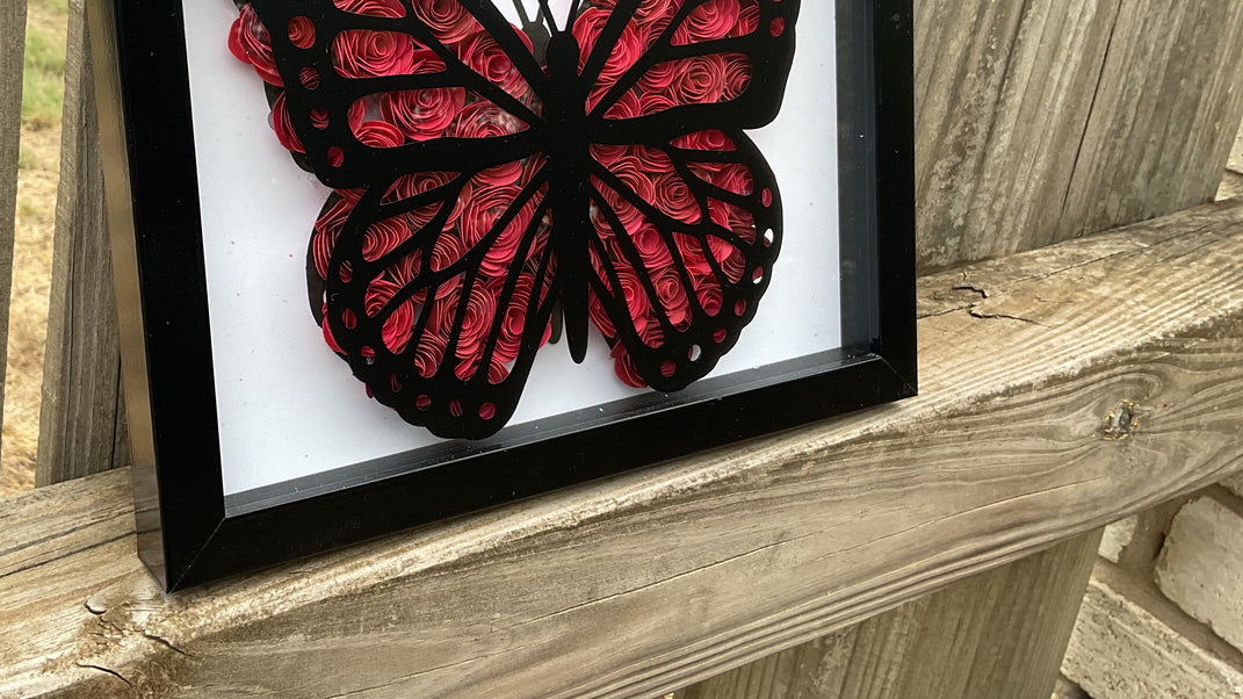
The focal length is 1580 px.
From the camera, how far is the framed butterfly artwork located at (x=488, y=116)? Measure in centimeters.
47.8 centimeters, roughly.

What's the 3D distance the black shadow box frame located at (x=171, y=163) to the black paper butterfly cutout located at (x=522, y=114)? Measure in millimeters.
Around 112 millimeters, point to point.

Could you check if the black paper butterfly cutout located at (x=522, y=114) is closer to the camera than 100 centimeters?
yes

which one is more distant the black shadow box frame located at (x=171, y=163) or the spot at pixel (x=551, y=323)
The spot at pixel (x=551, y=323), it's more distant.

